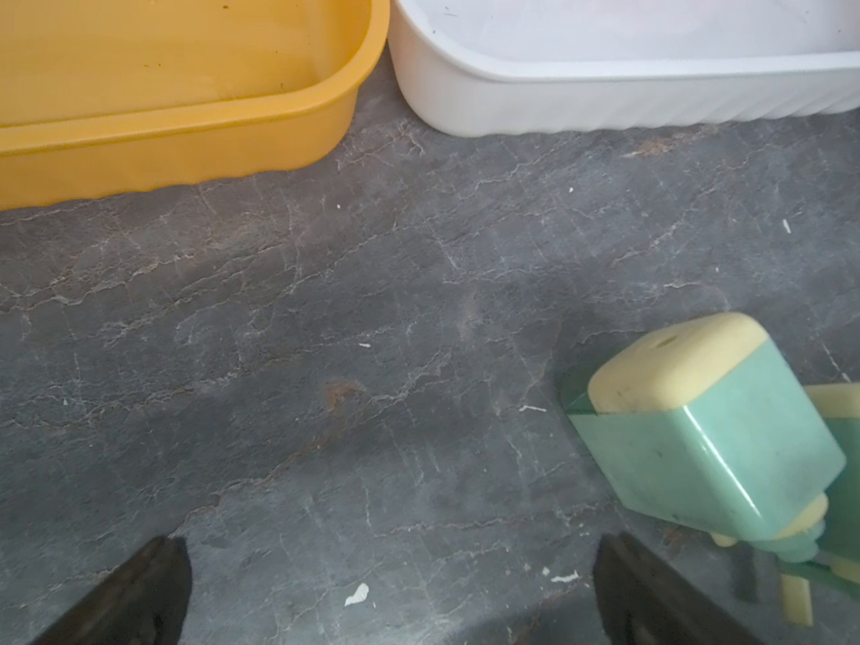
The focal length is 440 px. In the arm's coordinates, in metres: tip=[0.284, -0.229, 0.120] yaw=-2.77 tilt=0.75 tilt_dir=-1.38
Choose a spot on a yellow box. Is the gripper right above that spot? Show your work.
Yellow box: at (7, 56)
Where the gripper would land: (347, 488)
Gap right in the picture ~ -0.180 m
Gap up in the picture ~ 0.199 m
Picture right, in the arm's axes = (cos(yaw), sin(yaw)) = (cos(-2.77), sin(-2.77)) = (-0.932, -0.363)
Picture up, in the arm's axes = (-sin(yaw), cos(yaw)) = (0.363, -0.932)
Move = gap right * picture right + gap up * picture up = -0.180 * (-0.932, -0.363) + 0.199 * (0.363, -0.932) = (0.240, -0.120) m
Target = tip + move = (0.284, -0.229) + (0.240, -0.120) = (0.524, -0.349) m
Length of the move = sqrt(0.240**2 + (-0.120)**2) = 0.268 m
Lined up (within 0.02 m)? 0.268 >= 0.02, so no
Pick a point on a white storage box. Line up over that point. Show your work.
White storage box: at (662, 45)
Where the gripper would land: (347, 488)
Gap right in the picture ~ 0.203 m
Gap up in the picture ~ 0.256 m
Picture right, in the arm's axes = (cos(yaw), sin(yaw)) = (cos(-2.77), sin(-2.77)) = (-0.932, -0.363)
Picture up, in the arm's axes = (-sin(yaw), cos(yaw)) = (0.363, -0.932)
Move = gap right * picture right + gap up * picture up = 0.203 * (-0.932, -0.363) + 0.256 * (0.363, -0.932) = (-0.096, -0.312) m
Target = tip + move = (0.284, -0.229) + (-0.096, -0.312) = (0.188, -0.541) m
Length of the move = sqrt((-0.096)**2 + (-0.312)**2) = 0.326 m
Lined up before moving (within 0.02 m)? 0.326 >= 0.02, so no
